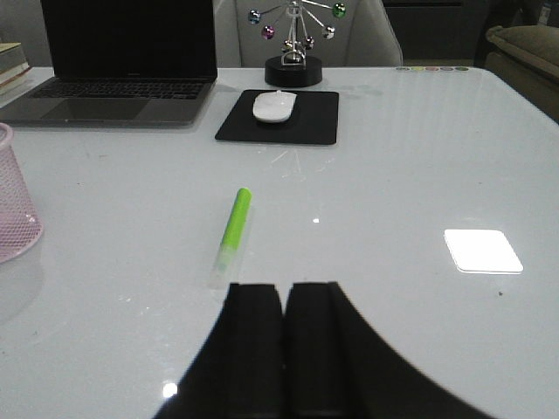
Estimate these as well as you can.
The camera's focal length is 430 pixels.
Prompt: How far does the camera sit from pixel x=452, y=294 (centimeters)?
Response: Maybe 33.4 cm.

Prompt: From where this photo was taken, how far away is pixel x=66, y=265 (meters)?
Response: I'd estimate 0.368 m.

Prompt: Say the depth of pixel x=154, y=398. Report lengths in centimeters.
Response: I'd estimate 26.5 cm.

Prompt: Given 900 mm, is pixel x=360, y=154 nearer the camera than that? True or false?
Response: True.

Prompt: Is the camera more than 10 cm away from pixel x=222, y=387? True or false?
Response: False.

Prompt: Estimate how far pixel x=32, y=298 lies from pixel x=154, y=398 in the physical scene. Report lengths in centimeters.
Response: ~14.3 cm

